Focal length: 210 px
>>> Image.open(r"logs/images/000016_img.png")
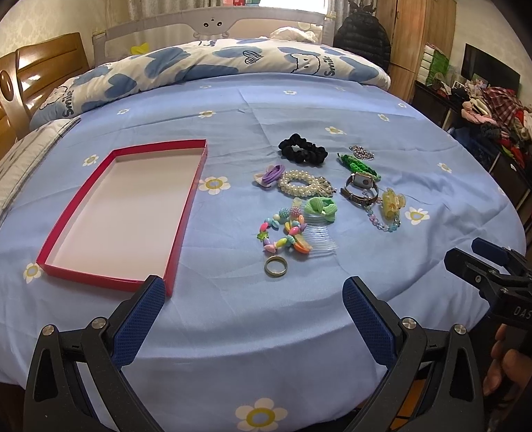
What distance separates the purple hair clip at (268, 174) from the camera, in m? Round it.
~0.32 m

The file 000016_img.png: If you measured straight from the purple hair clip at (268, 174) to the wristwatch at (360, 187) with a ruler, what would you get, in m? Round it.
~0.15 m

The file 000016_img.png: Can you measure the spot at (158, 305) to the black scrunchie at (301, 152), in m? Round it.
~0.33 m

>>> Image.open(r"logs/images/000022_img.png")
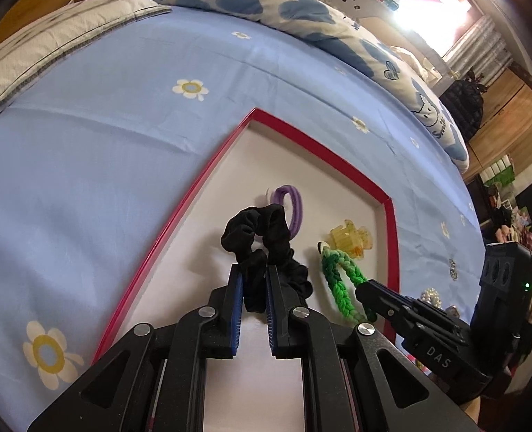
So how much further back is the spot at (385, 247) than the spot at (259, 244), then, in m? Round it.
~0.07 m

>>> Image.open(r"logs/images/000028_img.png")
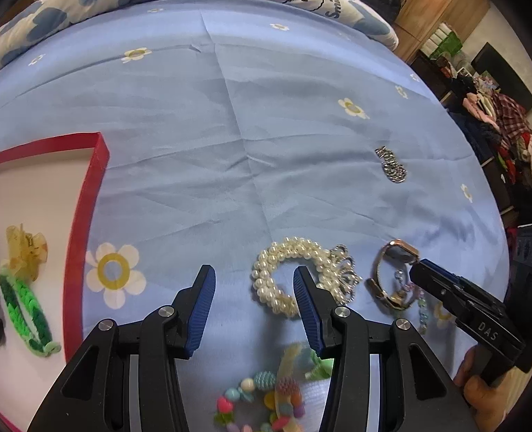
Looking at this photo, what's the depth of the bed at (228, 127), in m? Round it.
~0.18 m

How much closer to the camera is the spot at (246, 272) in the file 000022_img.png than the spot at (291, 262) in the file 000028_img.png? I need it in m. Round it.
0.04 m

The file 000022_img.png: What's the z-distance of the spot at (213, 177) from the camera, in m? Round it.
~0.18 m

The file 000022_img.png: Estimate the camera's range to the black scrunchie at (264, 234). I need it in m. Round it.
~0.13 m

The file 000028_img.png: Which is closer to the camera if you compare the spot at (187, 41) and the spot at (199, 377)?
the spot at (199, 377)

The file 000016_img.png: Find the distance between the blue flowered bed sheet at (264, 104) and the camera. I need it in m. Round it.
~0.56 m

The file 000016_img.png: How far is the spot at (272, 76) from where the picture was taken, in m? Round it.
~0.79 m

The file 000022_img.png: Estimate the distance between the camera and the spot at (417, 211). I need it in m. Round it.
~0.33 m

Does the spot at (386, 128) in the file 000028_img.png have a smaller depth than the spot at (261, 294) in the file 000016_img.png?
no

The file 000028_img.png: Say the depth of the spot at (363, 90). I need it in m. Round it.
~0.31 m

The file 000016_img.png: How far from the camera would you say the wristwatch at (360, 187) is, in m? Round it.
~0.33 m

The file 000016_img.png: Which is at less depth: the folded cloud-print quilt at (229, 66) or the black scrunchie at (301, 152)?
the black scrunchie

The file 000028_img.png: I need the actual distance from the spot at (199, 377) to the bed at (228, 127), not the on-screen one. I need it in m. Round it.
~0.20 m

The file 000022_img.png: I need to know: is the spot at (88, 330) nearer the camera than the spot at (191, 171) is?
yes

